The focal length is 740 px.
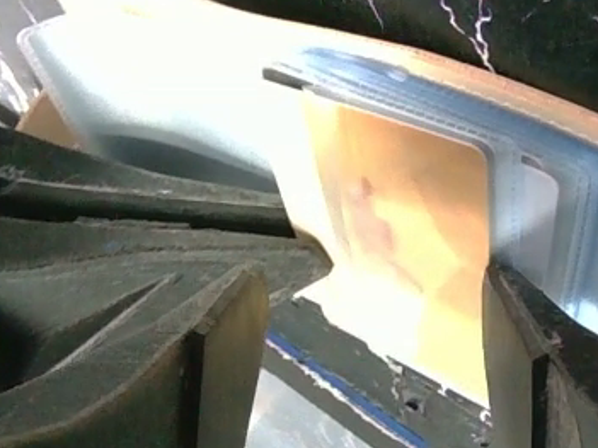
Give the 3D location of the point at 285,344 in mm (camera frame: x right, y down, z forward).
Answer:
(-5, 58, 366)

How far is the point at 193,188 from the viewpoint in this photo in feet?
0.594

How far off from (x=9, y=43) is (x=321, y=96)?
0.241 m

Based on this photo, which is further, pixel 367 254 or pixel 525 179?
pixel 367 254

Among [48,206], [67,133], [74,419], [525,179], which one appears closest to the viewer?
[74,419]

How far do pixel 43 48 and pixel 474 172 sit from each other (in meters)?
0.115

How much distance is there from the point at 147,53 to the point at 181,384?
9.5 centimetres

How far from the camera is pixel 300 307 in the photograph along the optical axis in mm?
307

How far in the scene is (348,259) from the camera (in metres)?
0.178

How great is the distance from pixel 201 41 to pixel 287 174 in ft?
0.114

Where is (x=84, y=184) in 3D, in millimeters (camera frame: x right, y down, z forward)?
(-48, -9, 177)

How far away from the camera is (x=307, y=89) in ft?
0.481

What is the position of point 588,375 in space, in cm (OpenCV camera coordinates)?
(3.4, 1.8, 8.4)

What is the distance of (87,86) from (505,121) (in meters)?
0.113

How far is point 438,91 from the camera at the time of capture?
12.9 cm

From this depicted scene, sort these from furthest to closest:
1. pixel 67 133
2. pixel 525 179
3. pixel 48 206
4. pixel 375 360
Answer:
pixel 375 360 → pixel 67 133 → pixel 48 206 → pixel 525 179

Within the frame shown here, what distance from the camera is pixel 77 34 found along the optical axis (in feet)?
0.583

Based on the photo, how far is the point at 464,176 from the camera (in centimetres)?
13.6

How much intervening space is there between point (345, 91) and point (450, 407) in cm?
15.8

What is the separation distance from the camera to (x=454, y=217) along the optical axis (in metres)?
0.145

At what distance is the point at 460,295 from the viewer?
16.1 cm

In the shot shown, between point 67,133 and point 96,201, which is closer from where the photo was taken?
point 96,201

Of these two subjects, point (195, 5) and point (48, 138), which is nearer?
point (195, 5)
